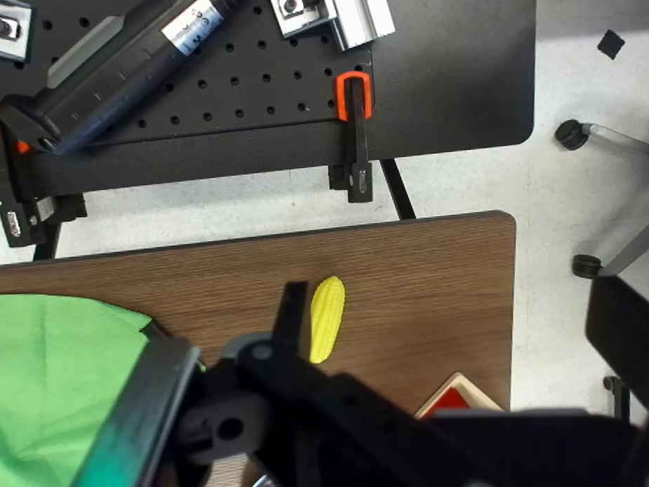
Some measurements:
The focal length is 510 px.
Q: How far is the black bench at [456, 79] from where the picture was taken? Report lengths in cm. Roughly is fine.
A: 45 cm
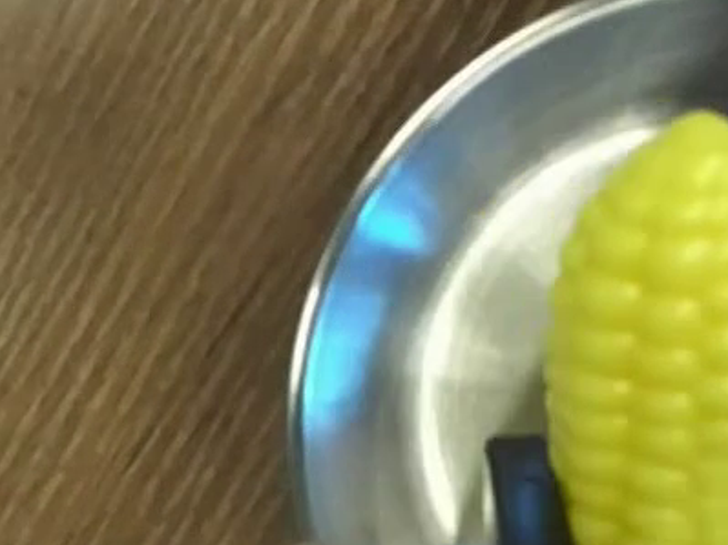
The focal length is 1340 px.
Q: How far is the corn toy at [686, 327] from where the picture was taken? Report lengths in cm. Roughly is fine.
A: 15 cm
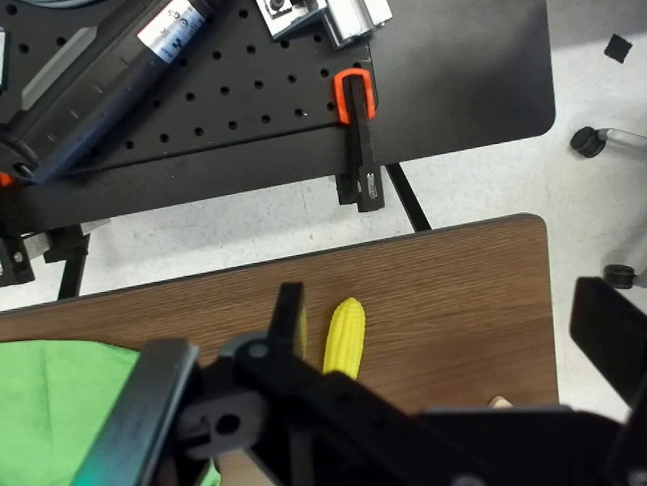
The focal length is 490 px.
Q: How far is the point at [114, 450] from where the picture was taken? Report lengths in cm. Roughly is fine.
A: 9 cm
